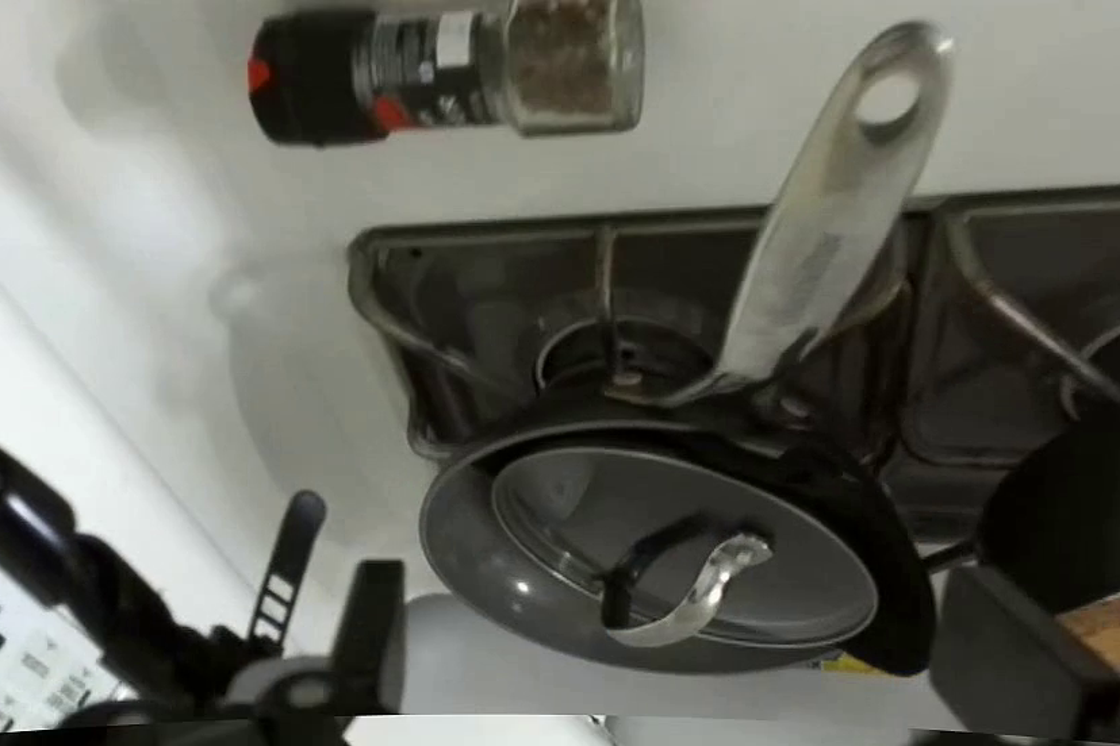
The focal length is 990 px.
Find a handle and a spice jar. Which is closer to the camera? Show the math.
Handle: at (862, 157), depth ≈ 20.7 cm
Spice jar: at (363, 76), depth ≈ 30.3 cm
Compare the depths: 20.7 < 30.3
Answer: handle
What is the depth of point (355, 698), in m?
0.12
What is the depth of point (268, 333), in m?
0.45
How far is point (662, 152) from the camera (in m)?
0.34
